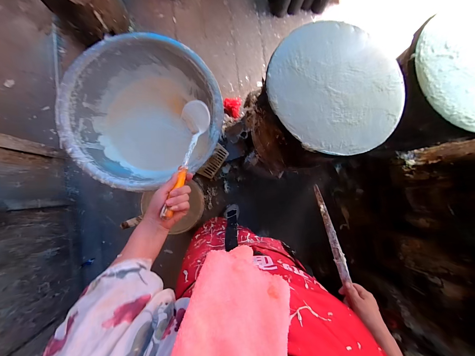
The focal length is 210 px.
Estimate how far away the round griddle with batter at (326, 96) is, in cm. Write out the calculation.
Opposite edges: (265, 87), (405, 87)
Physical span ~ 36.4 cm
Apparent span = 405 - 265 = 140 px
Distance from the camera = focal length * physical span / apparent span = 210 * 36.4 / 140 = 54.6 cm
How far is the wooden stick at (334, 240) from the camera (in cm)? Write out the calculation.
Opposite edges: (314, 184), (347, 282)
Physical span ~ 32.2 cm
Apparent span = sqrt((347 - 314)**2 + (282 - 184)**2) = 103 px
Distance from the camera = focal length * physical span / apparent span = 210 * 32.2 / 103 = 65.7 cm
